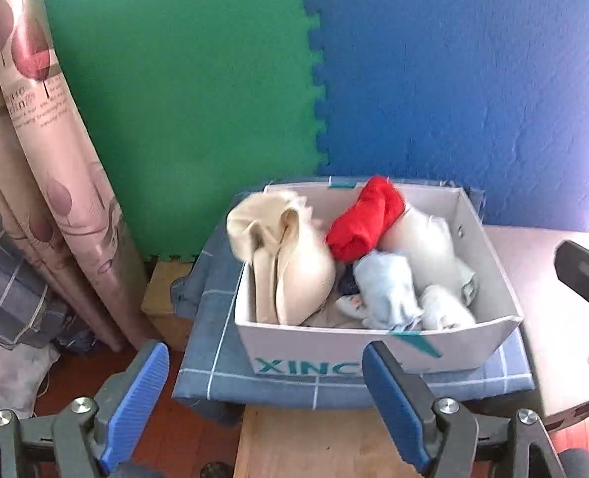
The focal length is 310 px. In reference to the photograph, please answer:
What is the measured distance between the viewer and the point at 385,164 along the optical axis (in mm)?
644

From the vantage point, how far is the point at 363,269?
320 mm

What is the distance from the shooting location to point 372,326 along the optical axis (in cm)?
28.0

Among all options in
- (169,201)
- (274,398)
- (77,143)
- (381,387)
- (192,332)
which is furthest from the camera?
(169,201)

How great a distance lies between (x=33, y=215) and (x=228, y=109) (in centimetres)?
50.9

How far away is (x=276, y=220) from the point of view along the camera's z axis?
12.43 inches

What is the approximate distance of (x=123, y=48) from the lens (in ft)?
1.532

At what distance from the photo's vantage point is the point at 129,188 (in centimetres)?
70.7

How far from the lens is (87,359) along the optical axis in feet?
2.760

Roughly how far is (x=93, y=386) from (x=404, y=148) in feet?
3.780

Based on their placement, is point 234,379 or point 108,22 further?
point 108,22

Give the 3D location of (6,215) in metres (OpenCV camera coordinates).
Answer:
(-0.713, -0.076, 0.503)

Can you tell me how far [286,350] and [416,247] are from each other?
0.197 metres

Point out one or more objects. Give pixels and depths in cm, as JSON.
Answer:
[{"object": "wooden drawer", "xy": [319, 451], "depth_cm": 43.7}, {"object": "white cardboard box", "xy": [319, 347], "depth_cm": 27.4}, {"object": "blue checked cloth", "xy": [210, 362], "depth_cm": 34.9}, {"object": "patterned curtain", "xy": [36, 139], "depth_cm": 35.7}]

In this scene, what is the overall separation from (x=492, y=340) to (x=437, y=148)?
467mm

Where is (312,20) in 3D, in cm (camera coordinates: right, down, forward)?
(4.4, -39.4, 44.5)

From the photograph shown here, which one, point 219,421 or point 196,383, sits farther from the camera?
point 219,421

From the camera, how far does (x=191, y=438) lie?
67.5 cm
